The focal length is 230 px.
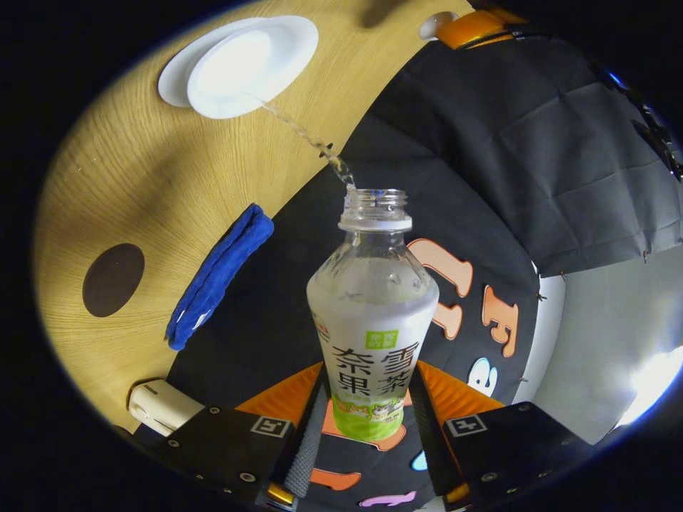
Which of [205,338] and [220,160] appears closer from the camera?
[220,160]

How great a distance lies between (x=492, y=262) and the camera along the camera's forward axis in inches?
33.69

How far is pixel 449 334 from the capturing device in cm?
63.8

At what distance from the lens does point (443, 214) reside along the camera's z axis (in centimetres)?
80.6

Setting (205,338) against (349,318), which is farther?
(205,338)

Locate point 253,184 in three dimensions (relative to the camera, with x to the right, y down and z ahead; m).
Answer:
(-0.154, -0.138, 0.355)

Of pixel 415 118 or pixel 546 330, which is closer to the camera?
pixel 415 118

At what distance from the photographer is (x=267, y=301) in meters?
0.508

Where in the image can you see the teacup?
[245, 60]

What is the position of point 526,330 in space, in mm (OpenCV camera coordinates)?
(948, 440, 837)

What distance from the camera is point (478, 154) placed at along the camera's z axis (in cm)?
69.7

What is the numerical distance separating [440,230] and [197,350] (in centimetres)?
88.3

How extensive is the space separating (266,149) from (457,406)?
38.1cm

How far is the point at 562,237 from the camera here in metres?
0.824

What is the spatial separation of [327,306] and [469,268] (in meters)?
0.851

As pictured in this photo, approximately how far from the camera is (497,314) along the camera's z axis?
76.5cm

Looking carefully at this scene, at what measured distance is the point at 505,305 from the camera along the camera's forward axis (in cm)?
81.2

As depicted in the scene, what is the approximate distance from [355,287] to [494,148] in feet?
3.216
